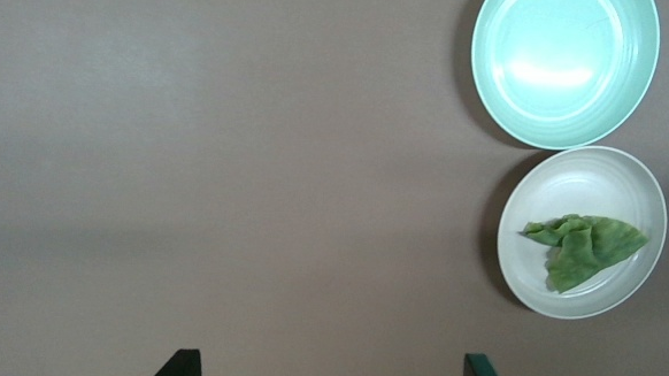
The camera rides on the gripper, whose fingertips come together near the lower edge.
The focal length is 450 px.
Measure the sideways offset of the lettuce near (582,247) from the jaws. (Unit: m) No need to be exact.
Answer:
right: 0.26
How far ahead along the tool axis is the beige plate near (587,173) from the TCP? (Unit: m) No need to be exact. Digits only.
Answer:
0.34
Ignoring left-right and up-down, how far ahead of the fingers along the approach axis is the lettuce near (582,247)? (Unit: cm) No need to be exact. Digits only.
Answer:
33
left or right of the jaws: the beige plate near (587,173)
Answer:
right
